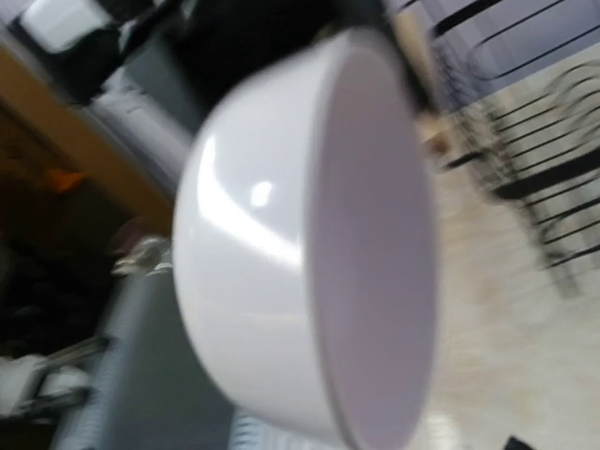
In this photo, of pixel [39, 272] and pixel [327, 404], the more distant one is pixel [39, 272].
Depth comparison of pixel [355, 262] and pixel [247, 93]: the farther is pixel [355, 262].
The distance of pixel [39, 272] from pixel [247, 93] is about 287.1 cm.
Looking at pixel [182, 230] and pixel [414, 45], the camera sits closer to pixel [182, 230].
